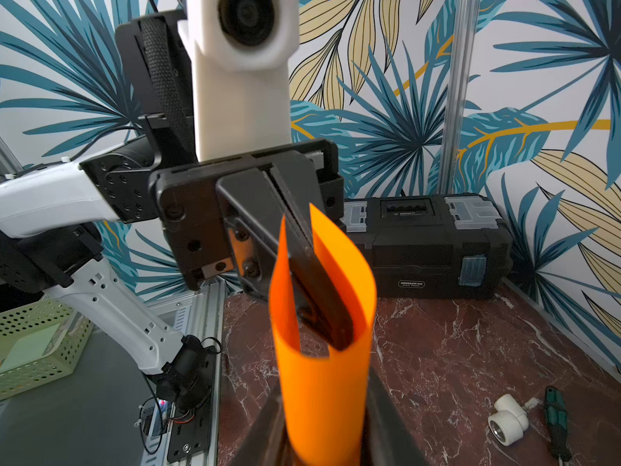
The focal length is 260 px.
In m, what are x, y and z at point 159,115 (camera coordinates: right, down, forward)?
(-0.109, -0.080, 0.196)

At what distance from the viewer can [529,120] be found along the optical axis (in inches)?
20.23

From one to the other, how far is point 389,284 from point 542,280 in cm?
34.4

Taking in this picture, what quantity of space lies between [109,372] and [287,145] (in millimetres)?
753

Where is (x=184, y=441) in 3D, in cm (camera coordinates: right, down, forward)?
(-22.6, 35.1, 49.0)

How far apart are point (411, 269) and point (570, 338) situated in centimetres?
34.0

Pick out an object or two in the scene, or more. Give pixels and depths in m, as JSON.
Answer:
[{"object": "white pipe fitting", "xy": [507, 424], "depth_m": 0.399}, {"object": "green basket", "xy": [18, 351], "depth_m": 0.720}, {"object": "green-handled screwdriver", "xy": [556, 415], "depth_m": 0.399}, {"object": "black toolbox", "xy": [421, 245], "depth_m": 0.550}]

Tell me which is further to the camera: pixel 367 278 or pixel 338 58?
pixel 338 58

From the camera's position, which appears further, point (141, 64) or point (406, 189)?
point (406, 189)

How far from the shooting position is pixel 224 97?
0.383ft

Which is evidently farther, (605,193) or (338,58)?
(338,58)

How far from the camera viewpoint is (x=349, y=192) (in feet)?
2.52

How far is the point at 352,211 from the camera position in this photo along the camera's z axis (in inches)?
26.50

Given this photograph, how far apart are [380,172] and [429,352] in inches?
17.90

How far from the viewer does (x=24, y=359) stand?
0.70m

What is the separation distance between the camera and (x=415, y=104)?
67.0cm

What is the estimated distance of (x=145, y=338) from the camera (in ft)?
1.41

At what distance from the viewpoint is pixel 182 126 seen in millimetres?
180
